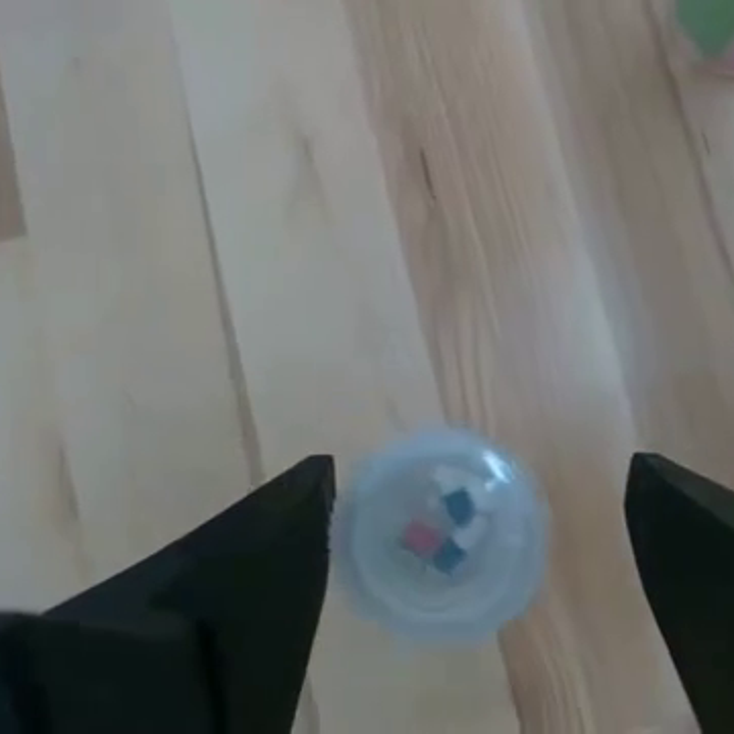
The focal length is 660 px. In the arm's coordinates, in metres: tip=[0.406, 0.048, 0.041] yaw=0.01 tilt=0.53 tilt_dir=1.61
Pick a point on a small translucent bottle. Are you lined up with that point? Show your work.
Small translucent bottle: pixel (439, 518)
Spot straight below the gripper: (473, 483)
Offset right in the image ≈ -0.008 m
Offset up in the image ≈ -0.007 m
Image right, in the arm's axes = (cos(yaw), sin(yaw)) = (cos(0.01), sin(0.01)) = (1.000, 0.010)
Image up, in the arm's axes = (-sin(yaw), cos(yaw)) = (-0.010, 1.000)
Move = offset right * image right + offset up * image up = -0.008 * (1.000, 0.010) + (-0.007) * (-0.010, 1.000) = (-0.008, -0.007) m
New position = tip + move = (0.406, 0.048) + (-0.008, -0.007) = (0.398, 0.041) m
Length of the move = sqrt((-0.008)^2 + (-0.007)^2) = 0.011 m
Lined up (within 0.02 m)? 0.011 < 0.02, so yes
